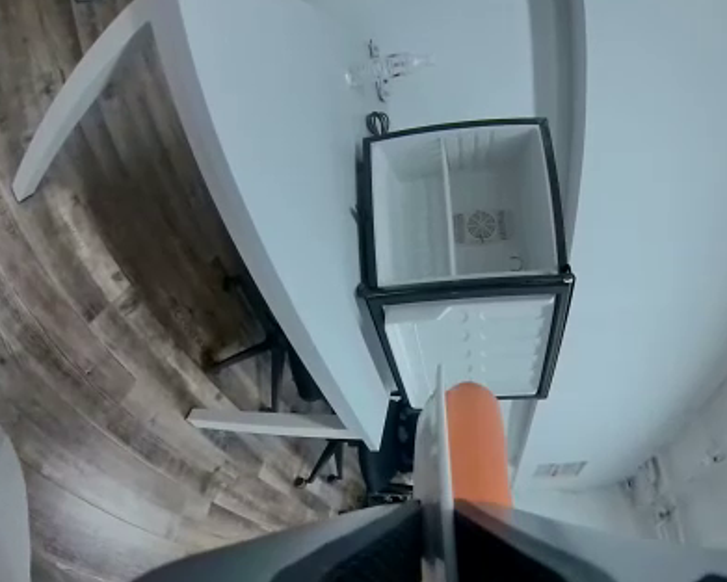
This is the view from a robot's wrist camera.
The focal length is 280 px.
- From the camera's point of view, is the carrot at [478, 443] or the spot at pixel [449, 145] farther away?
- the spot at pixel [449, 145]
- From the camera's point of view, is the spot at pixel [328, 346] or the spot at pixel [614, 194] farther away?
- the spot at pixel [614, 194]
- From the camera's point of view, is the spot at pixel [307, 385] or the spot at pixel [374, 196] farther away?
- the spot at pixel [307, 385]
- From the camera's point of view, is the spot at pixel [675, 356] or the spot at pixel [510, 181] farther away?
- the spot at pixel [675, 356]
